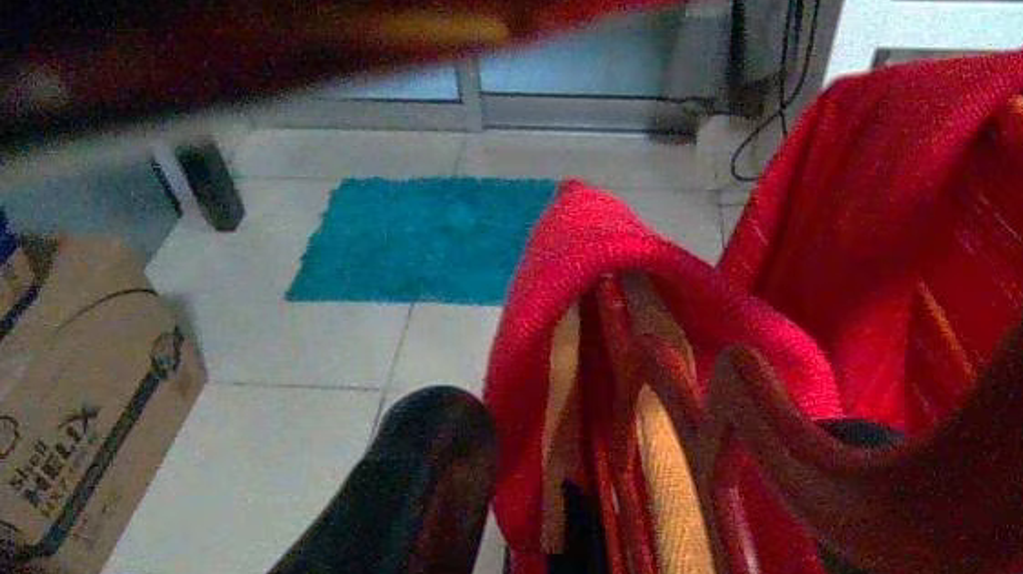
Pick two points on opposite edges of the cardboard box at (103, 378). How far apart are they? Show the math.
Physical span ≈ 38.0 cm
Opposite edges: (103, 239), (103, 563)
Apparent span = 563 − 239 = 324 px
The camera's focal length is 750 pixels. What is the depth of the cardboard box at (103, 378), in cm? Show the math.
Depth = focal length × physical span / apparent span = 750 × 38.0 / 324 = 88.0 cm
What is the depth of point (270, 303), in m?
1.129
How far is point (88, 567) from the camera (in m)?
0.840
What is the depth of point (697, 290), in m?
0.151
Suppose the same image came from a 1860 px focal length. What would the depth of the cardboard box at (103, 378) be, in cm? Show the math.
Depth = focal length × physical span / apparent span = 1860 × 38.0 / 324 = 218.1 cm
